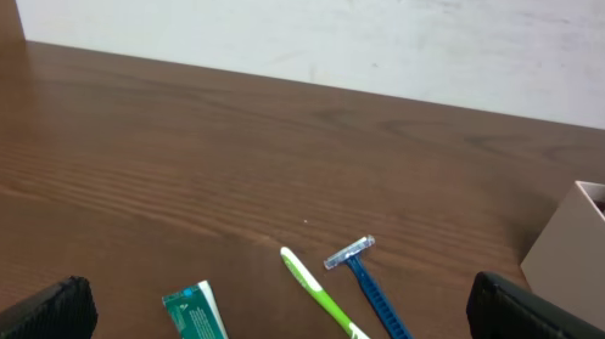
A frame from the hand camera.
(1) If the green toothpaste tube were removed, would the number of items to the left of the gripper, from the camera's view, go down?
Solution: yes
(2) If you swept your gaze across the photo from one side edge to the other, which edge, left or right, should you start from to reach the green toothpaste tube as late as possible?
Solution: right
